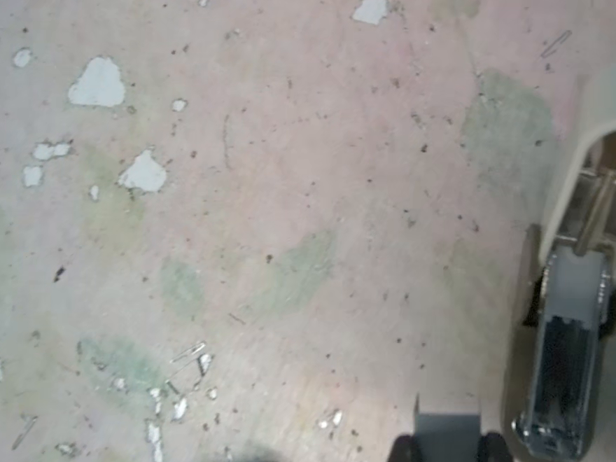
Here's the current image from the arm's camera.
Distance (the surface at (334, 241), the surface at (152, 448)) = 8.7 centimeters
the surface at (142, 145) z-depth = 18.5 centimeters
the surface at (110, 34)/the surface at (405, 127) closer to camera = The surface at (405, 127)
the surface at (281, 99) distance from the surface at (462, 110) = 6.2 centimeters
